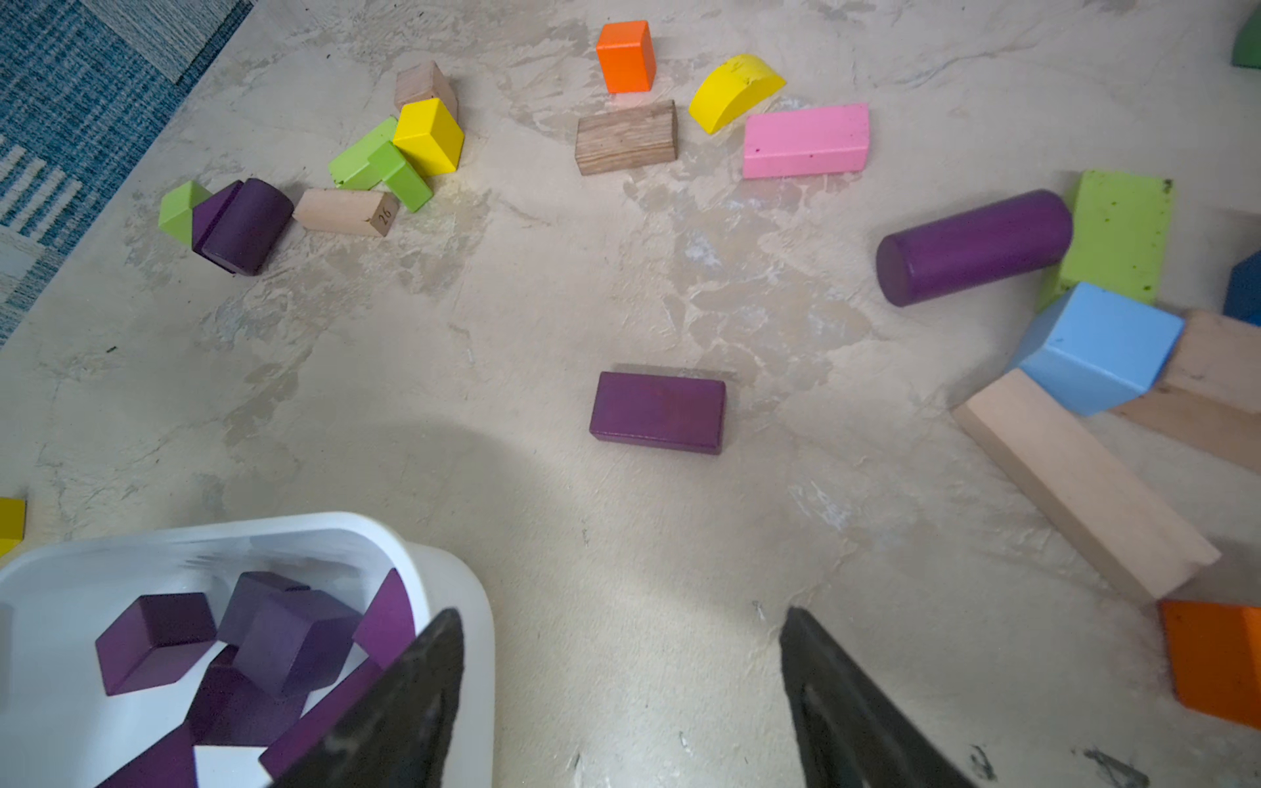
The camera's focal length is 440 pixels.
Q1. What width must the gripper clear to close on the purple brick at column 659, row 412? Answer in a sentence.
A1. The physical width of the purple brick at column 659, row 412 comes out to 30 mm.

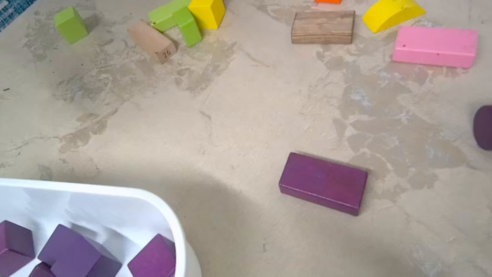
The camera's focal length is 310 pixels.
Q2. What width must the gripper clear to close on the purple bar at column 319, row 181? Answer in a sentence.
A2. The physical width of the purple bar at column 319, row 181 comes out to 32 mm.

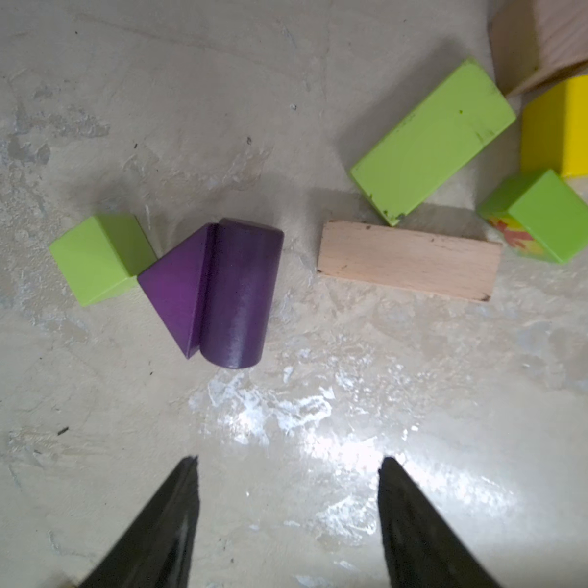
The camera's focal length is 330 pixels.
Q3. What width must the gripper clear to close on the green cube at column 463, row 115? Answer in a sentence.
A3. The physical width of the green cube at column 463, row 115 comes out to 29 mm.

